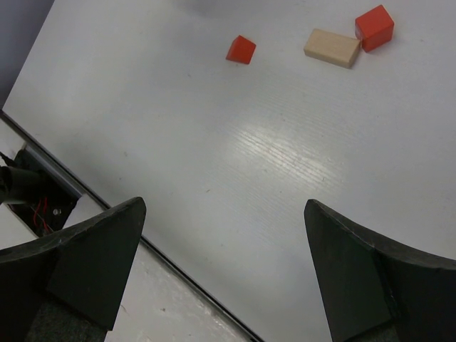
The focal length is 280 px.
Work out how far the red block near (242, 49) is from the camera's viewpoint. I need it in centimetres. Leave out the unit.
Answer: 38
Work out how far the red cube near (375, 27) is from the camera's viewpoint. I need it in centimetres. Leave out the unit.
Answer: 29
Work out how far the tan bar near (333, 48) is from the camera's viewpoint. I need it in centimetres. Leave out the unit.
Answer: 32
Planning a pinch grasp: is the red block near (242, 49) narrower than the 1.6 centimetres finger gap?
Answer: No.
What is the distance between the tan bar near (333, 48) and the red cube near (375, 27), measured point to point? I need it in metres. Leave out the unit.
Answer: 0.05
